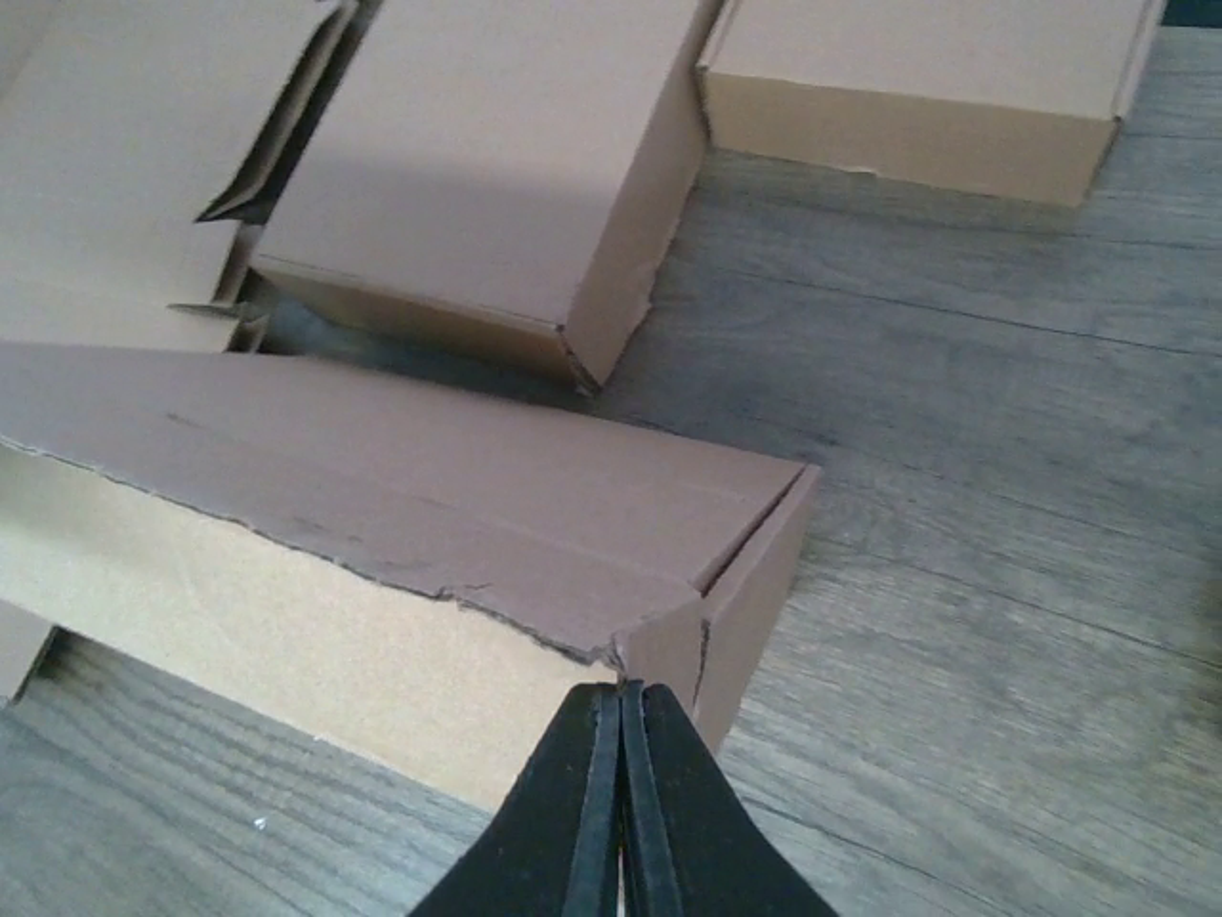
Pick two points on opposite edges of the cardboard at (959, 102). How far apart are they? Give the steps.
Actual span ~ 18.1 cm
Edge pixels: (705, 102), (1131, 102)
Span in pixels = 1131 - 705 = 426 px
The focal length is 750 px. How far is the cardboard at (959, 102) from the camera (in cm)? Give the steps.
Distance from the camera = focal length * actual span / span in pixels = 750 * 18.1 / 426 = 31.9 cm
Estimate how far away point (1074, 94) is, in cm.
30.2
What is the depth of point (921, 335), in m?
0.341
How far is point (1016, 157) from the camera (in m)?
0.327
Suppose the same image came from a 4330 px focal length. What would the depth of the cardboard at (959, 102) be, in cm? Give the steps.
Distance from the camera = focal length * actual span / span in pixels = 4330 * 18.1 / 426 = 184.0 cm
